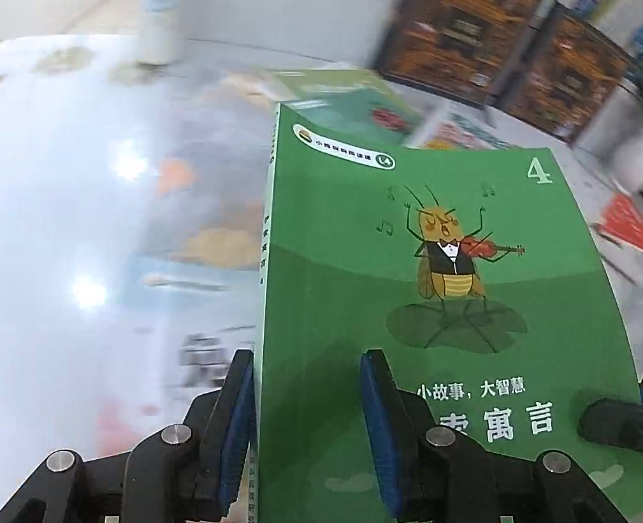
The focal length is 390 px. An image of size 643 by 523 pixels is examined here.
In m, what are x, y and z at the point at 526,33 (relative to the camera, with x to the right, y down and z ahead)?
(0.316, -0.346, 0.462)

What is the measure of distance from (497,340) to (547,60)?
22.86 inches

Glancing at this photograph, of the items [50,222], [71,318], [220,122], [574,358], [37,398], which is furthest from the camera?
[220,122]

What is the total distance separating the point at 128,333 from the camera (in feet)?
0.698

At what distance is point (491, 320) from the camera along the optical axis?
0.475 feet

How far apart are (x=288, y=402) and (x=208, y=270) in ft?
0.535

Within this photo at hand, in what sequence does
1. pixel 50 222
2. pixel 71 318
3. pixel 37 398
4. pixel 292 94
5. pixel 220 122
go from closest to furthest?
1. pixel 37 398
2. pixel 71 318
3. pixel 50 222
4. pixel 220 122
5. pixel 292 94

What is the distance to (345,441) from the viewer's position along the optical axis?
113 mm

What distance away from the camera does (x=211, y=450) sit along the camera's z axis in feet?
0.240

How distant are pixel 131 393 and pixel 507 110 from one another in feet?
2.191

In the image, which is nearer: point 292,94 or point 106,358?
point 106,358

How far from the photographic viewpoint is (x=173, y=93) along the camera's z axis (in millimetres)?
385

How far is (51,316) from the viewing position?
209mm

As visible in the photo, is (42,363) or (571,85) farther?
(571,85)

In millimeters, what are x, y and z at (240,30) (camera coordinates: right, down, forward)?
(-113, -331, 480)

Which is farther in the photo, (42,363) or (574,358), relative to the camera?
(42,363)

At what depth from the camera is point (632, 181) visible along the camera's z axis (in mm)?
587

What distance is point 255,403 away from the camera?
10.7 cm

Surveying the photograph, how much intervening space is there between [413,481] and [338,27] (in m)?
0.566

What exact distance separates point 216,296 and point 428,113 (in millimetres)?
415

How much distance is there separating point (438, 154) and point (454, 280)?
7.0cm

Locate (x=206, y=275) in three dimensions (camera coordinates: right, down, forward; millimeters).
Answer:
(-77, 9, 254)

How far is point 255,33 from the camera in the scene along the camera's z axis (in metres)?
0.487
